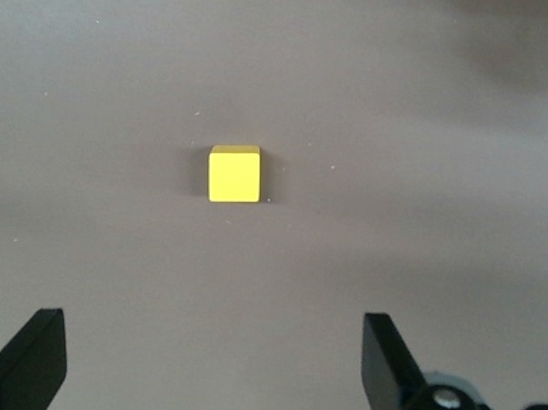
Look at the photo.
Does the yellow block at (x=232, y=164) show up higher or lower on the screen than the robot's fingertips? higher
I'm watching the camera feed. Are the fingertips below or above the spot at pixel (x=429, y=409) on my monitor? above
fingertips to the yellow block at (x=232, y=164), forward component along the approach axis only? about 0.341 metres
